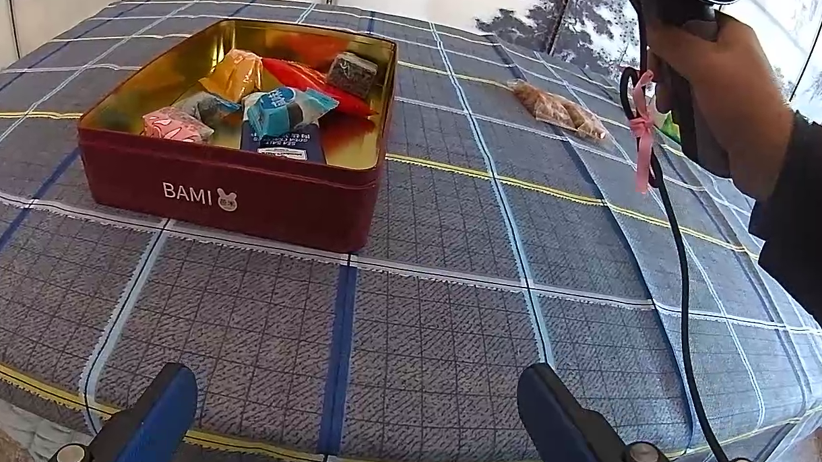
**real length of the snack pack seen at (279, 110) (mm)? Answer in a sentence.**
In the real world, the longest dimension of the snack pack seen at (279, 110) is about 58mm.

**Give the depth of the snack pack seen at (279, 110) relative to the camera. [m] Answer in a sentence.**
From the viewpoint of this photo, the snack pack seen at (279, 110) is 0.245m away.

